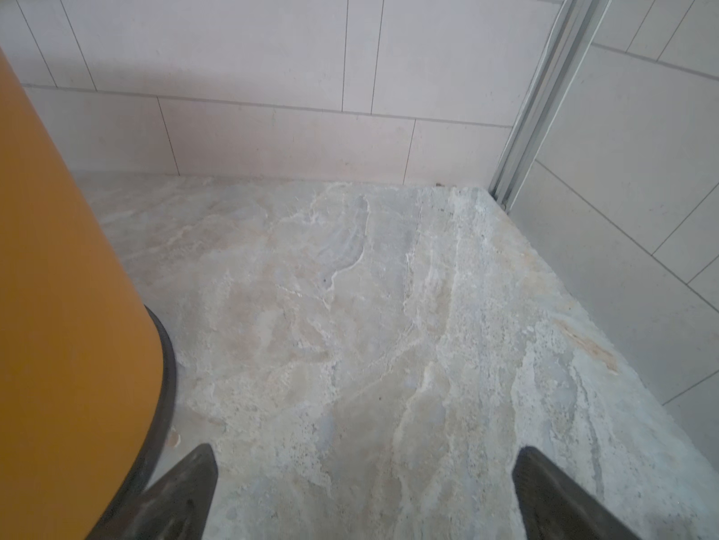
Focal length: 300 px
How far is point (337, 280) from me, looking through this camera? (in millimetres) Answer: 284 mm
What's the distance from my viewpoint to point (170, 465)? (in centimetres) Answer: 17 cm
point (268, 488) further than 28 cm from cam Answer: nope
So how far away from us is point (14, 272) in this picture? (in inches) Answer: 4 in
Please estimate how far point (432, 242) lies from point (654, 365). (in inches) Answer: 9 in
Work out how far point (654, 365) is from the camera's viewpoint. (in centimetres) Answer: 26 cm
